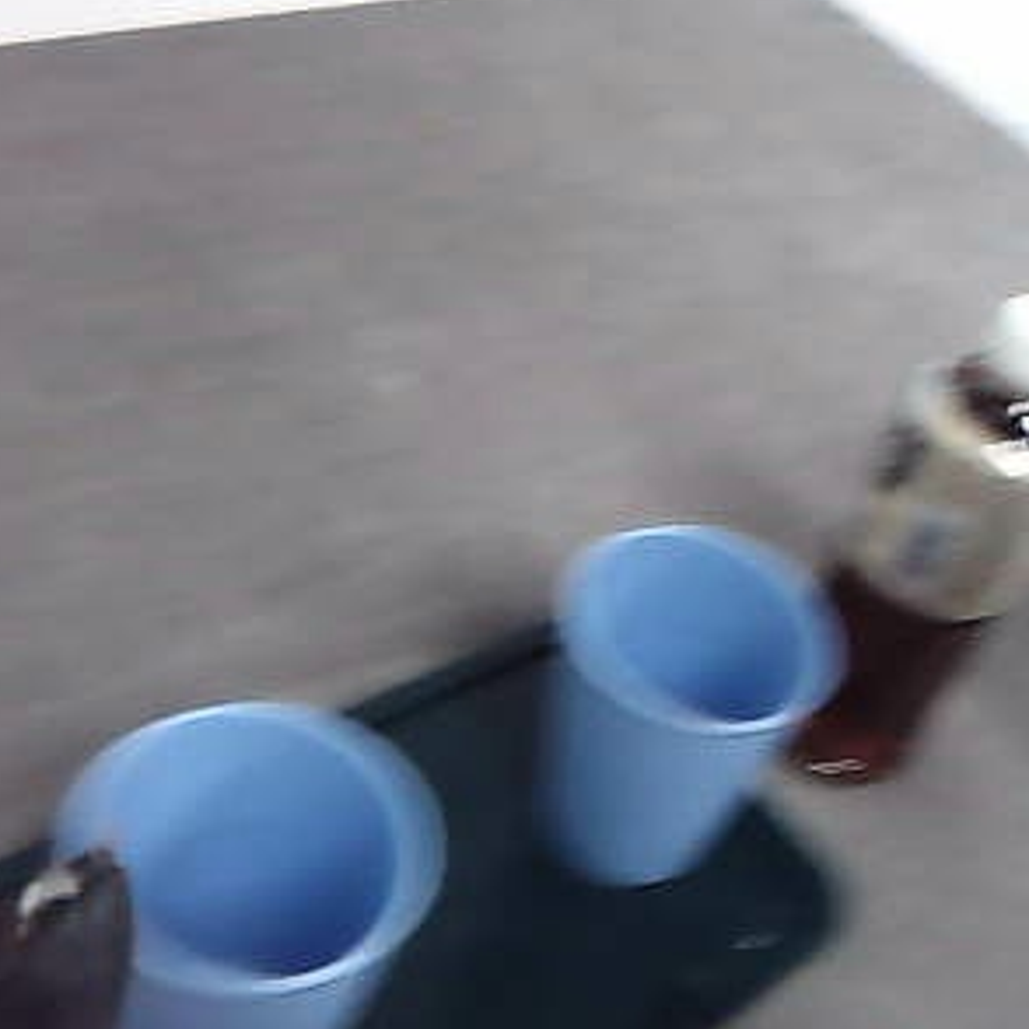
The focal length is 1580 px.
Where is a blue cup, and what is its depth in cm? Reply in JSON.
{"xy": [694, 635], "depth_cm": 55.4}
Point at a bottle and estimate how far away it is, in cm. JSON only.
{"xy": [985, 460], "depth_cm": 52.5}
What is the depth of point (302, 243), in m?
0.770
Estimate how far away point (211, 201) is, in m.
0.768
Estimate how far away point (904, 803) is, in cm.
63.6
